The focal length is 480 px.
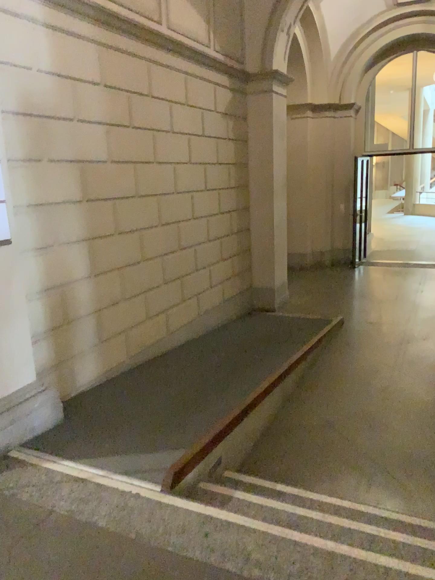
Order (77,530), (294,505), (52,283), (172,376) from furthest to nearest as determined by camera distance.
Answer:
1. (172,376)
2. (52,283)
3. (294,505)
4. (77,530)

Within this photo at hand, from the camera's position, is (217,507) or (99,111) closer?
(217,507)

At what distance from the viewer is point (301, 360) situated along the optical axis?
176 inches

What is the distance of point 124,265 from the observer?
4.04m

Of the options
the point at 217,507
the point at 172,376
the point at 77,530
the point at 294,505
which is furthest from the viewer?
the point at 172,376

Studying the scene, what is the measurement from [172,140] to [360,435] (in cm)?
310

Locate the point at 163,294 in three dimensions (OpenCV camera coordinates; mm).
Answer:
(-531, 60, 4633)

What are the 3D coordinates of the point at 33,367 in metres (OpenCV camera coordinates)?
(-1.15, 0.49, 3.01)

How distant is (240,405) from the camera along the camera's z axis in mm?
3199

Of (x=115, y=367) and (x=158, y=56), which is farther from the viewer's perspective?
(x=158, y=56)

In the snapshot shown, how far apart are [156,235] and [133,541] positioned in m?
2.89

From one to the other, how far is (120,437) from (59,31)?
2.69 meters

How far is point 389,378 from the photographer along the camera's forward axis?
440cm

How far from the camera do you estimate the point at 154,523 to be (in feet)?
6.97

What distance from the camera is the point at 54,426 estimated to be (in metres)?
3.02

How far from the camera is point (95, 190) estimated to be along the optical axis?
144 inches

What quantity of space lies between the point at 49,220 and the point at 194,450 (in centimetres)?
180

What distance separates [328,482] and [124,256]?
233cm

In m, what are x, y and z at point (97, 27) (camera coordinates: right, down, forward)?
(-0.90, -1.94, 3.58)

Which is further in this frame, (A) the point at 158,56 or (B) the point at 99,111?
(A) the point at 158,56

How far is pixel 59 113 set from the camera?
129 inches

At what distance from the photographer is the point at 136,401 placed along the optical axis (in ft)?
11.3

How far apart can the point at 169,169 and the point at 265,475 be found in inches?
115
